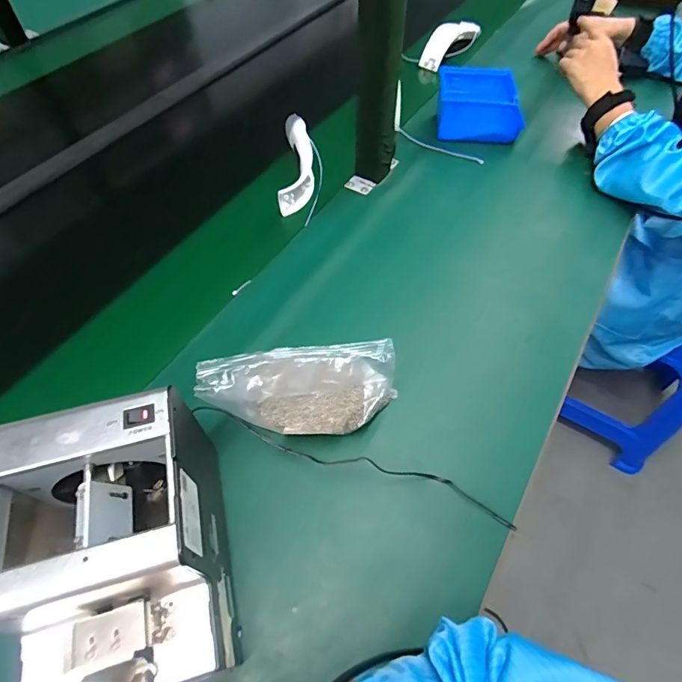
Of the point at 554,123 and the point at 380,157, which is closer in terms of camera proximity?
the point at 380,157

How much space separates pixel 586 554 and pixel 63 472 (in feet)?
4.373

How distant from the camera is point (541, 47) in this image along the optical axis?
90.9 centimetres

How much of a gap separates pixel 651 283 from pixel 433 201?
0.438 metres

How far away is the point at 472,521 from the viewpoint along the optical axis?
15.75 inches

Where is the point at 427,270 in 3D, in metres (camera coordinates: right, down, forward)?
(0.116, -0.095, 0.594)

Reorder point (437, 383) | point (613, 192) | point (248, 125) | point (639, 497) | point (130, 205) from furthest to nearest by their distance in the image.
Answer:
point (248, 125) → point (130, 205) → point (639, 497) → point (613, 192) → point (437, 383)

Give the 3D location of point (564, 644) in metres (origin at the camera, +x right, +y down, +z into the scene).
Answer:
(0.495, 0.672, 0.981)

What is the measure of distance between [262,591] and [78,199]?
1.208 metres

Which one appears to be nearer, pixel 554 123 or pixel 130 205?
pixel 554 123

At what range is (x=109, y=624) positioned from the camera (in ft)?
0.907

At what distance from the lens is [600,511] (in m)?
1.221

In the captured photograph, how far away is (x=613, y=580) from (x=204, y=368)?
130.6 cm

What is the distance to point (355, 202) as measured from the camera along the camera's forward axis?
0.664 m

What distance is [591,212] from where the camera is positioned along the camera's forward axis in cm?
66.4

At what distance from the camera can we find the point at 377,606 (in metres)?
0.373

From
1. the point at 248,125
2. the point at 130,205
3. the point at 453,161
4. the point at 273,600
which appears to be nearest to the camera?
the point at 273,600

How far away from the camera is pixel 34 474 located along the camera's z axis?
0.972 ft

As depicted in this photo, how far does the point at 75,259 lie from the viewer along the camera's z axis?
1294mm

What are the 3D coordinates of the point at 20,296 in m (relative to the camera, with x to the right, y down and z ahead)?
(-0.883, -0.123, 1.219)

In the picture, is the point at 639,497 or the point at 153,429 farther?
the point at 639,497

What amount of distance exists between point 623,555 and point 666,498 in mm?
192

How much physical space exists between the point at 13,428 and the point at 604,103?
0.828 m
